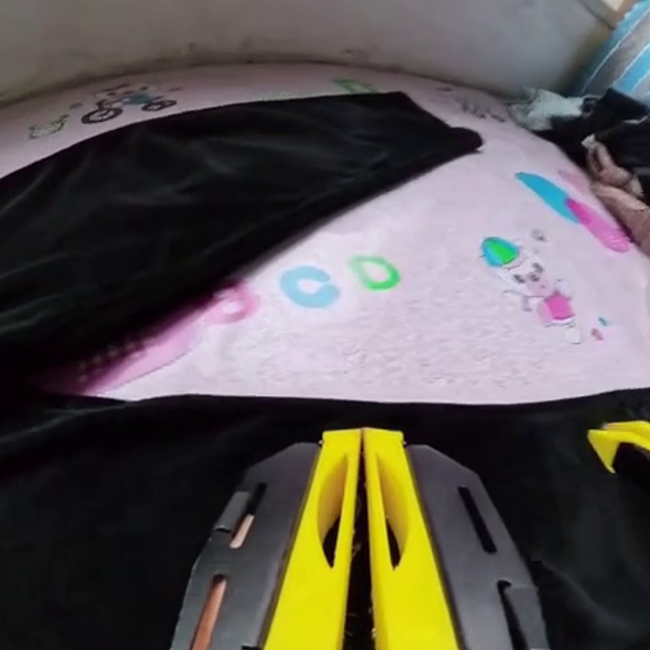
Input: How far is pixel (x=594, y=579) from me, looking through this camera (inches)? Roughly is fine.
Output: 7 inches.
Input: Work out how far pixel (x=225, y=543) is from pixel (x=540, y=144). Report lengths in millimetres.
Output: 974 millimetres.
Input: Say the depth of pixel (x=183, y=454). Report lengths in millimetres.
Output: 175 millimetres.
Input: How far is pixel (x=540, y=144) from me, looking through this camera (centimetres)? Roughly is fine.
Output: 77 centimetres.
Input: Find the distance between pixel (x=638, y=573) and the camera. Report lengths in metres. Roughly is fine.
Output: 0.17 metres.
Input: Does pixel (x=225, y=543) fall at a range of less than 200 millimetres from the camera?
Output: Yes.
